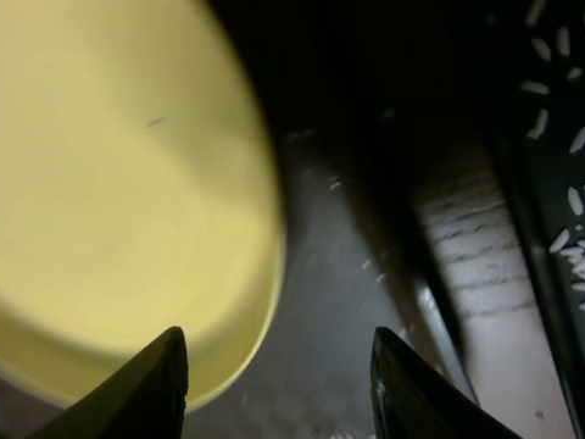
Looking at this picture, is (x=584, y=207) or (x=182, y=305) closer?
(x=584, y=207)

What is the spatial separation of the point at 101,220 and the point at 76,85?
0.049 m

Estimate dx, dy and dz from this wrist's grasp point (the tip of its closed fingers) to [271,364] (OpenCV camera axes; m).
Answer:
(-0.004, 0.022, 0.061)

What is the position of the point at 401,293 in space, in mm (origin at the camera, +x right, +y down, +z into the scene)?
(34, 23, 126)

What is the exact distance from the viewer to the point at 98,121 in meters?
0.131

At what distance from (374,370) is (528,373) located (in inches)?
2.36

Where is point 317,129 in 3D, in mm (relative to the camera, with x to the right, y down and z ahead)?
(7, -26, 114)

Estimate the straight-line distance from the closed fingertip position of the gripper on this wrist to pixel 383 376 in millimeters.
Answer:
26

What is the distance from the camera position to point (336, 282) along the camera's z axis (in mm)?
132

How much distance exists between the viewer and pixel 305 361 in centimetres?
15.0

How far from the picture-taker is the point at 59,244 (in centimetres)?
15.8

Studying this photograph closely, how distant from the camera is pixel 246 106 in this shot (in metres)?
0.117

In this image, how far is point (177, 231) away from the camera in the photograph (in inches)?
5.50

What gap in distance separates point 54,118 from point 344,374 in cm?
14.0

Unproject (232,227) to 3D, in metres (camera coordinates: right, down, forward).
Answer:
(-0.021, 0.003, 0.133)

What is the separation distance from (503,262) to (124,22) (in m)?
0.132

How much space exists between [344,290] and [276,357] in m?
0.044

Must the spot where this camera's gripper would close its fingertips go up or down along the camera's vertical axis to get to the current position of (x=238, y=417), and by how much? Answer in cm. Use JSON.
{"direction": "down", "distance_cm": 5.3}

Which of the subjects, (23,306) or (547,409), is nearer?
(547,409)

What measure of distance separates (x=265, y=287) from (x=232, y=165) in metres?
0.045

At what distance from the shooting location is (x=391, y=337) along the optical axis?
91 mm

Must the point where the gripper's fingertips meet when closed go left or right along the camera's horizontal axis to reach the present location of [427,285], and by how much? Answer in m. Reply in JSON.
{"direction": "right", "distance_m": 0.046}

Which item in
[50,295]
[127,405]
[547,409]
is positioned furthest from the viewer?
[50,295]

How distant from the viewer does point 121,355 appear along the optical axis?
0.559 ft

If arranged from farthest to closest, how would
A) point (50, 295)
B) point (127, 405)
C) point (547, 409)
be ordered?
point (50, 295)
point (547, 409)
point (127, 405)

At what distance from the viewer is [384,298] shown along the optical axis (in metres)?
0.129

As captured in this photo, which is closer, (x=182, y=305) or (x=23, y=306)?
(x=182, y=305)
